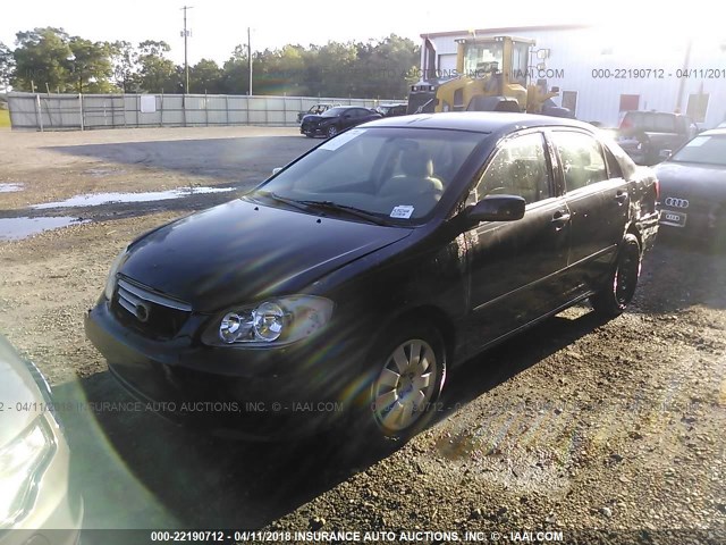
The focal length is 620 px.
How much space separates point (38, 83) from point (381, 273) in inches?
2768

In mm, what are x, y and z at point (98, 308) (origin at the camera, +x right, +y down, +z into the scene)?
(-1487, 201, 3492)

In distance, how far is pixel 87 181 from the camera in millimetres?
13172

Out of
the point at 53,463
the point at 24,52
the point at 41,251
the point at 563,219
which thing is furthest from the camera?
the point at 24,52

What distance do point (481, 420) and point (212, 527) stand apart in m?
1.64

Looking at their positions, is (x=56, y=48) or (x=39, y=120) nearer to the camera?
(x=39, y=120)

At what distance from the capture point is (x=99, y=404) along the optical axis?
3.65m

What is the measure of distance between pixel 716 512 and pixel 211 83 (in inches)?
3104

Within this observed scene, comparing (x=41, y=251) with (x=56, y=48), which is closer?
(x=41, y=251)

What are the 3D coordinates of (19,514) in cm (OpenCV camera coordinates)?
(-99, 70, 179)

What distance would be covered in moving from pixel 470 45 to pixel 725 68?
830 inches

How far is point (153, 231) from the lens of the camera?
3818 millimetres

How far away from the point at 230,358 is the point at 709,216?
6.81 metres

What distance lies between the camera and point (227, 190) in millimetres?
11875

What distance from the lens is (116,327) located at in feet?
10.5

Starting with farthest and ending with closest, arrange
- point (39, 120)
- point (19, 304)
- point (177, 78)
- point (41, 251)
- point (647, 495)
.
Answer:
point (177, 78)
point (39, 120)
point (41, 251)
point (19, 304)
point (647, 495)

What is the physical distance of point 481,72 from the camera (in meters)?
19.6

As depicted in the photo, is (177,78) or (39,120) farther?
(177,78)

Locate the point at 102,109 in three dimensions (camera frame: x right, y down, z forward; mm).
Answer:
(-15409, -9635, 36812)

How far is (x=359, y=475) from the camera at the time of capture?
310 centimetres

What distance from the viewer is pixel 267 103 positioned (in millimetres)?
44844

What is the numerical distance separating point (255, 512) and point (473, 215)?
195 cm

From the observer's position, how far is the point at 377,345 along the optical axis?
9.96 ft
